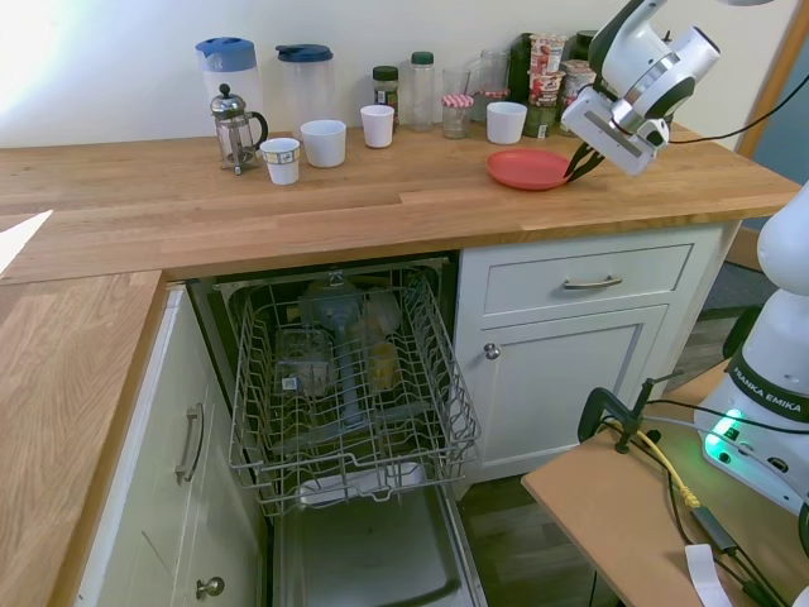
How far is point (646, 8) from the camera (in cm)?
72.6
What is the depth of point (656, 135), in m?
0.921
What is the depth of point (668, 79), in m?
0.773
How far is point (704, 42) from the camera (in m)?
0.794
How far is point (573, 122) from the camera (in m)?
0.976
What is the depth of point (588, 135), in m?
0.983
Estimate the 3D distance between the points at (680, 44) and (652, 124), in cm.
13.4
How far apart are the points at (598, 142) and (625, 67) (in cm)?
19.9
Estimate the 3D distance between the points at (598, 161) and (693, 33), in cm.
26.7
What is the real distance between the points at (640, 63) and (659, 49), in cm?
3.4
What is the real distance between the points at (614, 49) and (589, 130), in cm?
19.5
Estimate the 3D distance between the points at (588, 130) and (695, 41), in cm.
22.4
